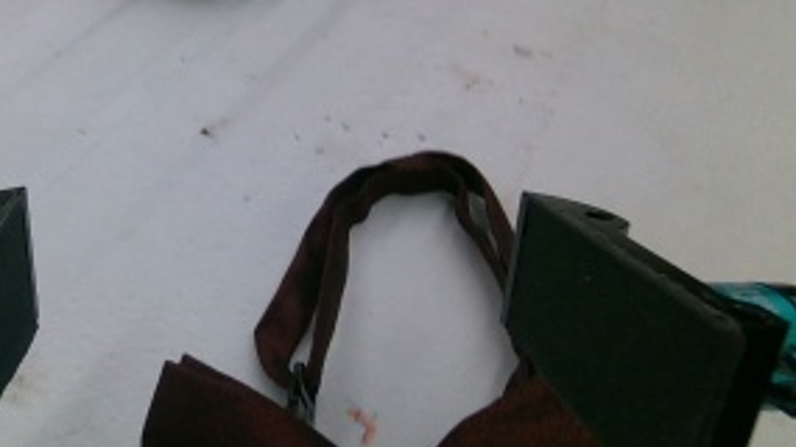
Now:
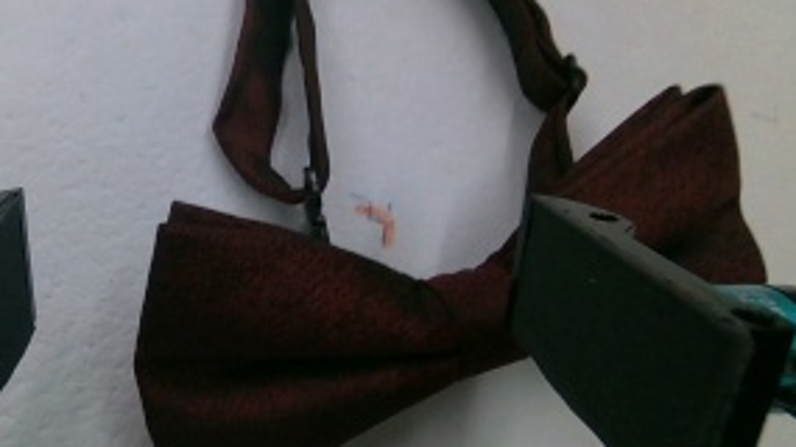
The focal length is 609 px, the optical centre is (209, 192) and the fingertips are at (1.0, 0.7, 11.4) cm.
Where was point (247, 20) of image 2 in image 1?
[296, 261]
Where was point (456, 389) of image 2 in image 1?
out of view
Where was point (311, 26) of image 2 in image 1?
[342, 271]
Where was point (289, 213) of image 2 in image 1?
[279, 393]
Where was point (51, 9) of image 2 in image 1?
[177, 237]
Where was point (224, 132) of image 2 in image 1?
[260, 334]
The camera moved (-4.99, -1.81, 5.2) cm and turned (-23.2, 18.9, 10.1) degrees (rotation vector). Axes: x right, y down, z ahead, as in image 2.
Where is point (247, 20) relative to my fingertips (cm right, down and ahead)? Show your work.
In image 1: (296, 261)
Lens distortion: small
Corrected for the turn = (296, 261) rotated by (23.2, -18.9, -10.1) degrees = (79, 9)
Parallax in x = 79 - 247 = -168 px
Pixels from centre = 79 - 209 = -130 px
Depth = (focal length * move right - pixels from centre * move ahead) / parallax = (609 * (-4.99) - (-130) * 5.2) / (-168) = (-3038.91 - (-676)) / (-168) = -2362.91 / (-168) = 14.1 cm
Right of the camera = (x - centre x) * depth / focal length = (247 - 209) * 14.1 / 609 = 0.9 cm
Down from the camera = (y - centre y) * depth / focal length = (20 - 192) * 14.1 / 609 = -4.0 cm
Offset = (right, down, depth) - fingertips = (0.9, -4.0, 14.1) - (1.0, 0.7, 11.4) = (-0.1, -4.7, 2.7) cm
Between the fingers? no
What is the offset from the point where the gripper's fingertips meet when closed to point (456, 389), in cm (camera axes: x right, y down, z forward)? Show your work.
In image 1: out of view, so can't triangulate
Estimated depth: about 12.5 cm
Right of the camera = (x - centre x) * depth / focal length = (456 - 209) * 12.5 / 609 = 5.1 cm
Down from the camera = (y - centre y) * depth / focal length = (389 - 192) * 12.5 / 609 = 4.0 cm
Offset = (right, down, depth) - fingertips = (5.1, 4.0, 12.5) - (1.0, 0.7, 11.4) = (4.1, 3.3, 1.1) cm
Between the fingers? no
